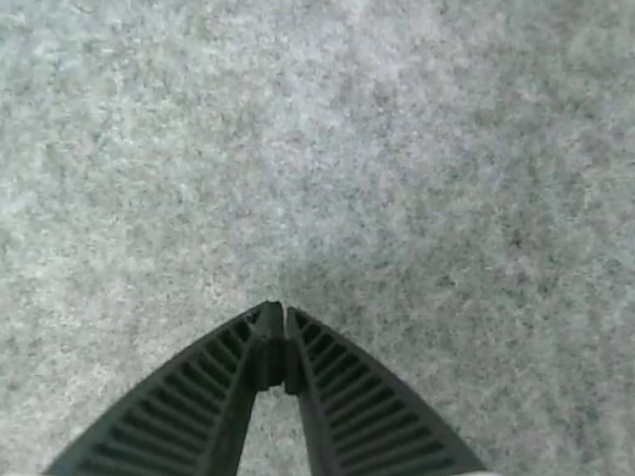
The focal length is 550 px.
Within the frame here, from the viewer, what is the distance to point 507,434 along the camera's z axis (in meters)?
0.13

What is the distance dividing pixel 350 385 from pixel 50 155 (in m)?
0.10

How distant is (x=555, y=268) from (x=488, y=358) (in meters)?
0.03

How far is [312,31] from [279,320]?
7.7cm

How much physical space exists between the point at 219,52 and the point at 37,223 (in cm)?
6.6

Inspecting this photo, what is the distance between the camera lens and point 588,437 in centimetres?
13.2

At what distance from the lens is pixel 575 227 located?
13.7 centimetres

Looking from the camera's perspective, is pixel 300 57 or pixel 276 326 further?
pixel 300 57

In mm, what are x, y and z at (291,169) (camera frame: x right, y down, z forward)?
(-7, -18, 142)

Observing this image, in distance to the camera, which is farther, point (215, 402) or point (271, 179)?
point (271, 179)

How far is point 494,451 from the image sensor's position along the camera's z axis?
0.13m

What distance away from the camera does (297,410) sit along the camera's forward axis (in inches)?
5.35

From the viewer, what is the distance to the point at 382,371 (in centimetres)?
10.3

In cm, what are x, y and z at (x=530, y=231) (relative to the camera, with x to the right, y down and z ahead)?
(5.3, -0.2, 13.7)

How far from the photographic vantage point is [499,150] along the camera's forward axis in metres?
0.14

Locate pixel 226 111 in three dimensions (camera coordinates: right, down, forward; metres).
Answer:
(-0.024, -0.033, 0.145)

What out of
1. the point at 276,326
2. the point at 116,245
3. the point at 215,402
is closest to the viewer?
the point at 215,402

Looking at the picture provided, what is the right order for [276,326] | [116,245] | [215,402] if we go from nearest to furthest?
[215,402], [276,326], [116,245]

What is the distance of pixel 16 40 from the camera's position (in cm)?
15.0

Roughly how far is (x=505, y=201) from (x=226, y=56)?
0.08 metres

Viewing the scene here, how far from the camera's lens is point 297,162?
0.14 m

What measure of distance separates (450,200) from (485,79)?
0.03 meters

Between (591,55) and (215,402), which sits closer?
(215,402)
